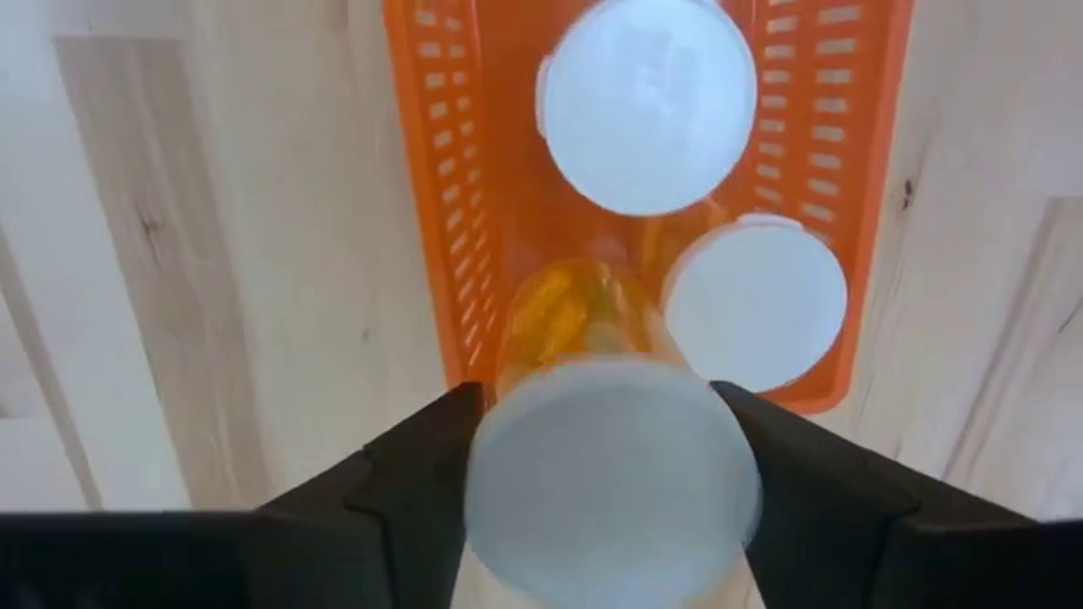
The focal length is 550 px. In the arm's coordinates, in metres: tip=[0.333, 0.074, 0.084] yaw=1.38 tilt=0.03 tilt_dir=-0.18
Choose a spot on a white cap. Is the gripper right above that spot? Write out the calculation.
White cap: at (615, 476)
Spot straight below the gripper: (597, 400)
Error right in the image ≈ -0.001 m
Error up in the image ≈ 0.008 m (as if seen from straight overhead; perspective puts the point's pixel below the landing spot)
Image right, in the arm's axes = (cos(yaw), sin(yaw)) = (cos(1.38), sin(1.38)) = (0.190, 0.982)
Image up, in the arm's axes = (-sin(yaw), cos(yaw)) = (-0.982, 0.190)
Move = error right * image right + error up * image up = -0.001 * (0.190, 0.982) + 0.008 * (-0.982, 0.190) = (-0.008, 0.001) m
New position = tip + move = (0.333, 0.074) + (-0.008, 0.001) = (0.325, 0.075) m
Distance to move = sqrt((-0.008)^2 + 0.001^2) = 0.008 m
Lined up (within 0.02 m)? 0.008 < 0.02, so yes
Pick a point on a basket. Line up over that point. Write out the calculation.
Basket: at (510, 220)
Spot straight below the gripper: (597, 400)
Error right in the image ≈ -0.022 m
Error up in the image ≈ 0.013 m
Image right, in the arm's axes = (cos(yaw), sin(yaw)) = (cos(1.38), sin(1.38)) = (0.190, 0.982)
Image up, in the arm's axes = (-sin(yaw), cos(yaw)) = (-0.982, 0.190)
Move = error right * image right + error up * image up = -0.022 * (0.190, 0.982) + 0.013 * (-0.982, 0.190) = (-0.017, -0.019) m
New position = tip + move = (0.333, 0.074) + (-0.017, -0.019) = (0.316, 0.055) m
Distance to move = sqrt((-0.017)^2 + (-0.019)^2) = 0.025 m
Already lined up (within 0.02 m)? 0.025 >= 0.02, so no
